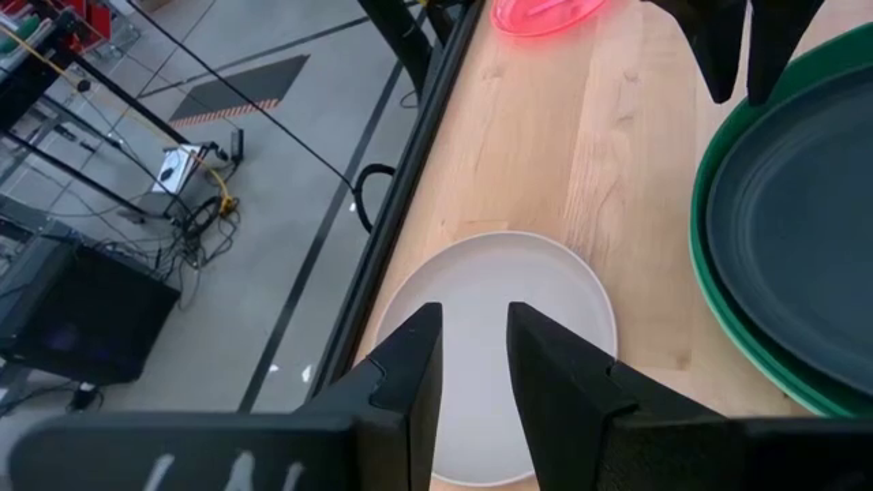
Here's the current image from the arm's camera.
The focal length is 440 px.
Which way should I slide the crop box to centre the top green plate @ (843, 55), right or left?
Right
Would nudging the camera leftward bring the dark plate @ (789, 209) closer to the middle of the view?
No
